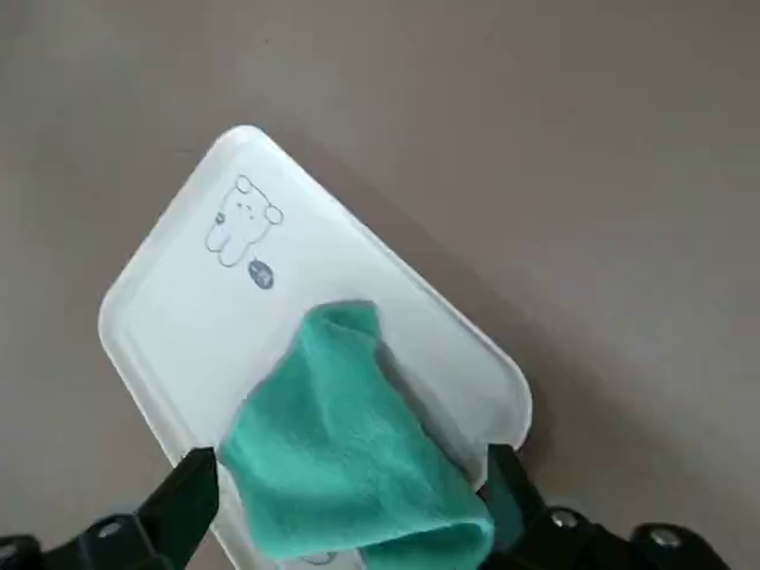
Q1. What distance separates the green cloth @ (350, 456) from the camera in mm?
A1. 237

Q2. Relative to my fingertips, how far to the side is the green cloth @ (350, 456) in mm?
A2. 8 to the left

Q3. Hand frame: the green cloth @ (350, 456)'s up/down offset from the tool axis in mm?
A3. 42 down

